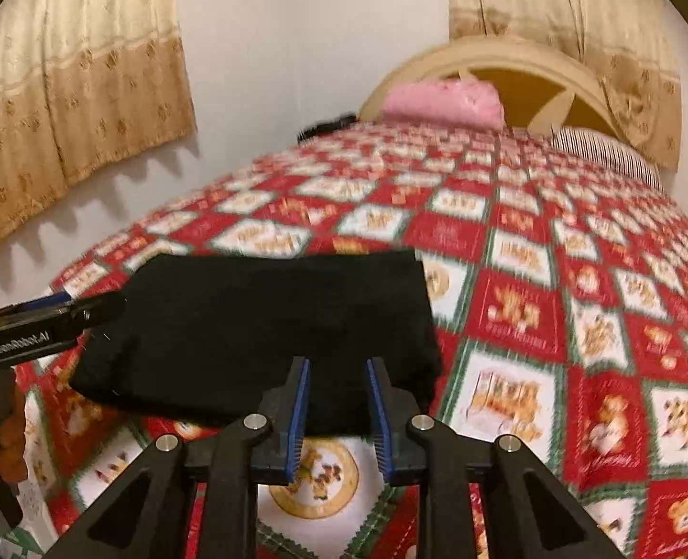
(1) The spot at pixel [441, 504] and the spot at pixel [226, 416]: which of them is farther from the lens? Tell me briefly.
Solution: The more distant is the spot at pixel [226, 416].
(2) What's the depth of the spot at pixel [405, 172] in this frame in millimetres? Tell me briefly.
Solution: It's about 551 millimetres away.
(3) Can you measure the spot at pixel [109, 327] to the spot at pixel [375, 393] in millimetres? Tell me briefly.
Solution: approx 225 millimetres
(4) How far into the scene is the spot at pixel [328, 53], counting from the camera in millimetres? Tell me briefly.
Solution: Estimated at 1524 millimetres.
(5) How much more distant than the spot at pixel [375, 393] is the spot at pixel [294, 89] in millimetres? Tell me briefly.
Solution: Approximately 1648 millimetres.
